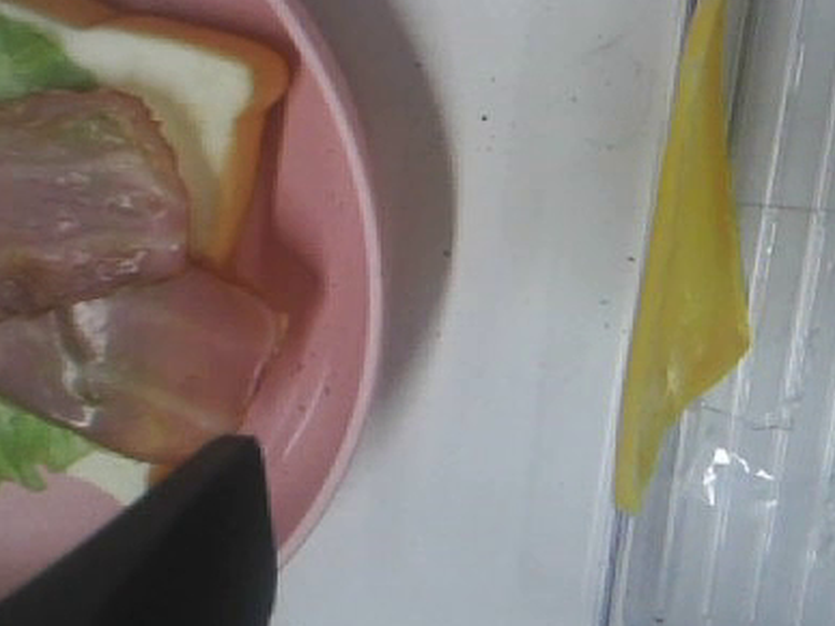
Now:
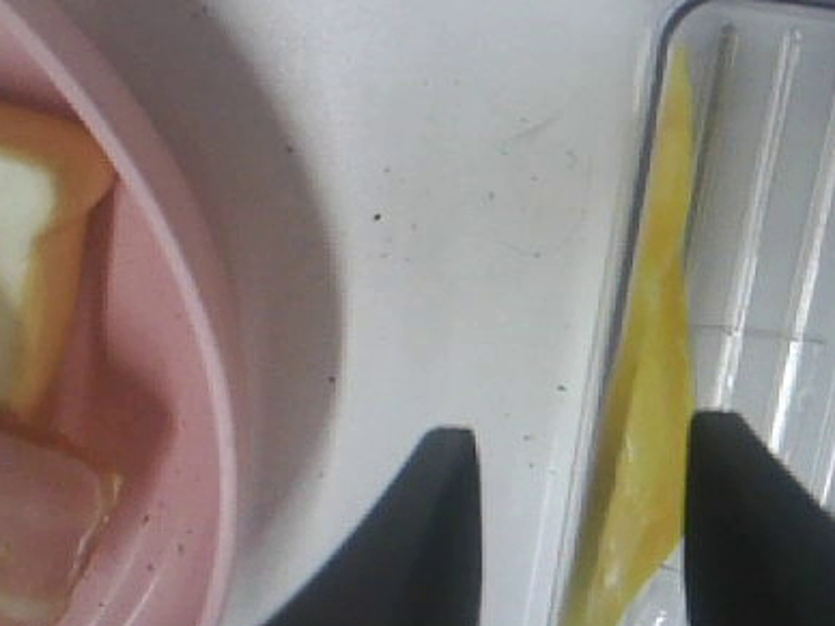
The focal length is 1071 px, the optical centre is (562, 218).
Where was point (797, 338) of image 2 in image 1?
[823, 212]
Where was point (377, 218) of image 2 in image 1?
[484, 119]
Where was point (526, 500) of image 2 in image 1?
[604, 356]
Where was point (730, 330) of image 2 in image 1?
[768, 207]
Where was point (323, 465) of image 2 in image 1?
[441, 327]
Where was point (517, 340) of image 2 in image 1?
[596, 219]
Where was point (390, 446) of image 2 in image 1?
[494, 310]
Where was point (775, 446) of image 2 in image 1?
[809, 304]
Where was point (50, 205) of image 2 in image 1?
[246, 93]
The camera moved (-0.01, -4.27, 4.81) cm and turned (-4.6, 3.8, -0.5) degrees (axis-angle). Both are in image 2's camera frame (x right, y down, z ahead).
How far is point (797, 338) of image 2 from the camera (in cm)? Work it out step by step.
In image 1: (823, 212)
Lens distortion: small
Corrected for the turn = (823, 212) rotated by (4.6, -3.8, 0.5) degrees = (750, 128)
Disparity in y = 128 - 338 = -210 px
Pixels from centre = 128 - 218 = -90 px
Depth = (focal length * move down - pixels from centre * move ahead) / disparity = (1071 * (-4.27) - (-90) * 4.81) / (-210) = (-4573.17 - (-432.9)) / (-210) = -4140.27 / (-210) = 19.7 cm
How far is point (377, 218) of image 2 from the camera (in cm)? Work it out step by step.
In image 1: (484, 119)
Lens distortion: small
Corrected for the turn = (484, 119) rotated by (4.6, -3.8, 0.5) degrees = (412, 29)
Disparity in y = 29 - 218 = -189 px
Pixels from centre = 29 - 218 = -189 px
Depth = (focal length * move down - pixels from centre * move ahead) / disparity = (1071 * (-4.27) - (-189) * 4.81) / (-189) = (-4573.17 - (-909.09)) / (-189) = -3664.08 / (-189) = 19.4 cm
